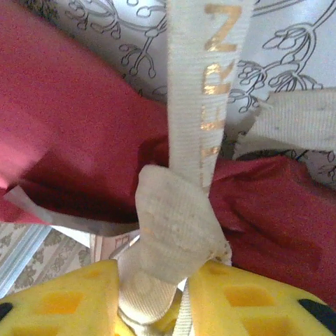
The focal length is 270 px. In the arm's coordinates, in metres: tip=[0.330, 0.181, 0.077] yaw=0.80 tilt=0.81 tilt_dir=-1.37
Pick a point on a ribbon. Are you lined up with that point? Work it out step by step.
Ribbon: pixel (173, 213)
Where the gripper would land, going straight down: (226, 136)
Error right in the image ≈ -0.001 m
Error up in the image ≈ 0.024 m (measured in the arm's xy plane; from this camera angle, the point appears below the landing spot)
Image right, in the arm's axes = (cos(yaw), sin(yaw)) = (cos(0.80), sin(0.80)) = (0.697, 0.717)
Image up, in the arm's axes = (-sin(yaw), cos(yaw)) = (-0.717, 0.697)
Move = error right × image right + error up × image up = -0.001 × (0.697, 0.717) + 0.024 × (-0.717, 0.697) = (-0.018, 0.016) m
Target = tip + move = (0.330, 0.181) + (-0.018, 0.016) = (0.312, 0.197) m
Distance to move = √((-0.018)² + 0.016²) = 0.024 m
Lined up (within 0.02 m)? 0.024 ≥ 0.02, so no
